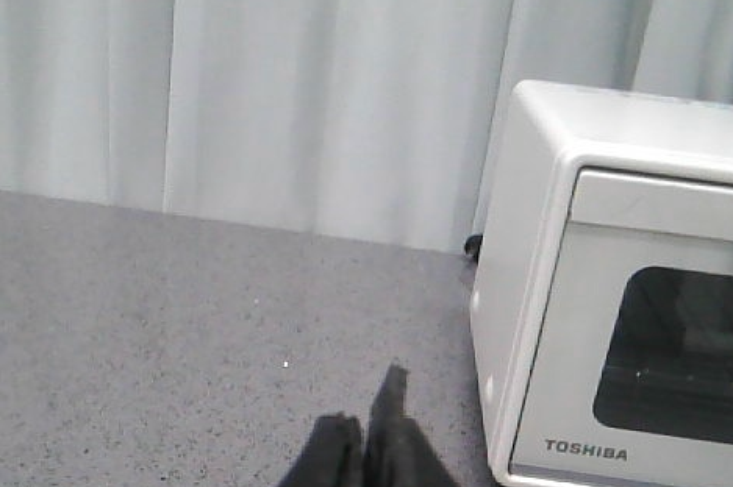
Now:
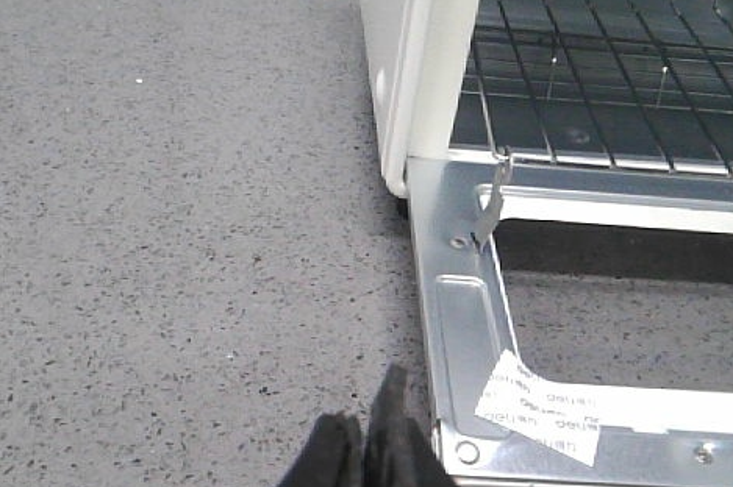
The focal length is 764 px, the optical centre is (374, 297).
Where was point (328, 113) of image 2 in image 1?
[439, 400]
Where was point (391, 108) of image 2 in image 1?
[500, 409]
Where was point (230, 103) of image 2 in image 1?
[358, 387]
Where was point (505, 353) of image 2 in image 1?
out of view
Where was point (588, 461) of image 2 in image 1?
out of view
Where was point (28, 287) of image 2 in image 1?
out of view
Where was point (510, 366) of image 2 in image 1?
out of view
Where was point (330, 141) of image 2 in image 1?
[441, 425]
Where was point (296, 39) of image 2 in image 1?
[412, 334]
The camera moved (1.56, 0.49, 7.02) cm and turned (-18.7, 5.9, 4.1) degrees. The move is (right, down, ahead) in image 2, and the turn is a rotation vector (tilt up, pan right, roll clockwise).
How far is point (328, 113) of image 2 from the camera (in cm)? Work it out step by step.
Match in image 1: (439, 400)
Lens distortion: small
With the camera's turn undone = (439, 400) rotated by (18.7, -5.9, -4.1) degrees = (358, 146)
Shift in y = 146 − 113 = 33 px
Pixels from centre = 146 − 297 = -151 px
Depth = (focal length × move down − pixels from centre × move ahead) / shift = (764 × 0.49 − (-151) × 7.02) / 33 = (374.36 − (-1060.02)) / 33 = 1434.38 / 33 = 43.5 cm
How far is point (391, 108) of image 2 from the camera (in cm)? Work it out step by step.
Match in image 1: (500, 409)
Lens distortion: small
With the camera's turn undone = (500, 409) rotated by (18.7, -5.9, -4.1) degrees = (419, 151)
Shift in y = 151 − 108 = 43 px
Pixels from centre = 151 − 297 = -146 px
Depth = (focal length × move down − pixels from centre × move ahead) / shift = (764 × 0.49 − (-146) × 7.02) / 43 = (374.36 − (-1024.92)) / 43 = 1399.28 / 43 = 32.5 cm
